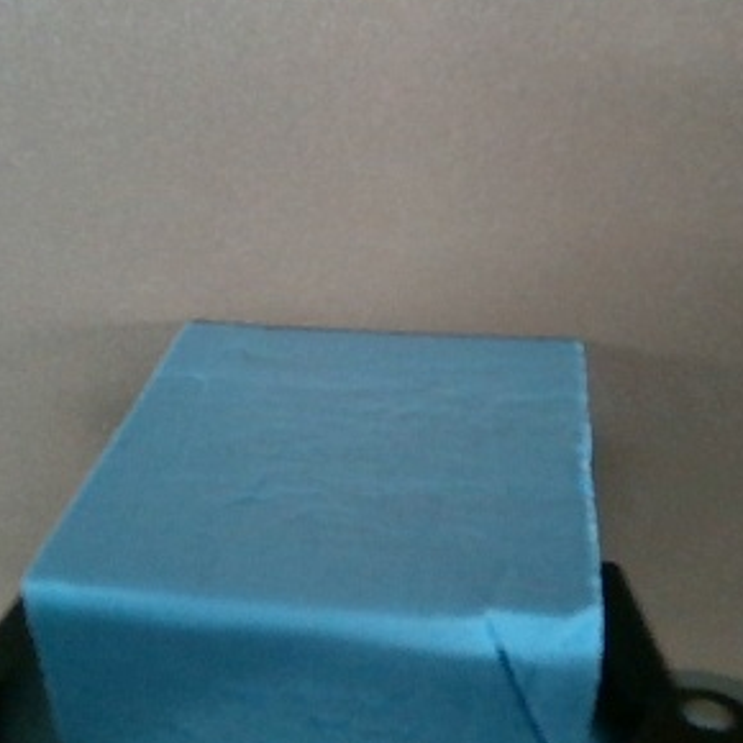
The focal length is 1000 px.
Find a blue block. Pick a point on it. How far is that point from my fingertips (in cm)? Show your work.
Where the fingertips would meet: at (335, 635), depth ≈ 16.4 cm
Blue block: at (313, 595), depth ≈ 10.7 cm
Forward = object depth − fingertip depth = 10.7 − 16.4 = -5.7 cm
Right of the fingertips ≈ 0.1 cm
Down from the fingertips ≈ -2.6 cm
Total distance = √(forward² + right² + down²) = √((-5.7)² + 0.1² + (-2.6)²) = 6.3 cm
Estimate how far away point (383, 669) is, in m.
0.107
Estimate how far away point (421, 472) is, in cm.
12.2
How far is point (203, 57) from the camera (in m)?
0.132
